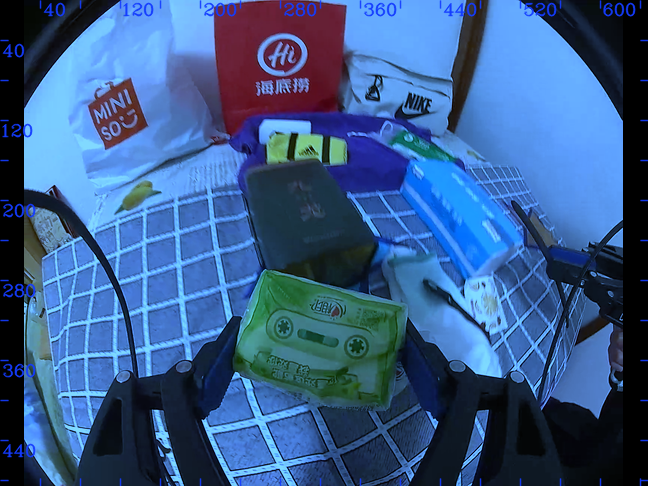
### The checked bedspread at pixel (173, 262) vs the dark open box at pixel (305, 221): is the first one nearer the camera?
no

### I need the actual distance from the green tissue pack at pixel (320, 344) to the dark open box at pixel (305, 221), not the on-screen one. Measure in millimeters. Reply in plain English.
The real-world distance between the green tissue pack at pixel (320, 344) and the dark open box at pixel (305, 221) is approximately 98 mm.

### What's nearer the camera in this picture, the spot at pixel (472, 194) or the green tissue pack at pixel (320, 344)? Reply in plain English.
When the spot at pixel (472, 194) and the green tissue pack at pixel (320, 344) are compared by distance to the camera, the closer is the green tissue pack at pixel (320, 344).

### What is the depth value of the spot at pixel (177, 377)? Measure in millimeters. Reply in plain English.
The spot at pixel (177, 377) has a depth from the camera of 63 mm.

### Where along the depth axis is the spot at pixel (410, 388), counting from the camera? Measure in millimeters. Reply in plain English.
From the lens, the spot at pixel (410, 388) is about 154 mm away.

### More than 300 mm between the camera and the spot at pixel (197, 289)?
no

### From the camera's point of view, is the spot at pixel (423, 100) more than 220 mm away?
yes

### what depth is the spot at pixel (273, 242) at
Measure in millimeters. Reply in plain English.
Relative to the camera, the spot at pixel (273, 242) sits at a depth of 154 mm.

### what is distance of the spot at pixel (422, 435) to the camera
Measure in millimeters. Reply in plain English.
Seen from the camera, the spot at pixel (422, 435) lies at a depth of 129 mm.

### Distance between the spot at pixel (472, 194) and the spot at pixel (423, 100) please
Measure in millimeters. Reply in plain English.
The spot at pixel (472, 194) and the spot at pixel (423, 100) are 347 mm apart.

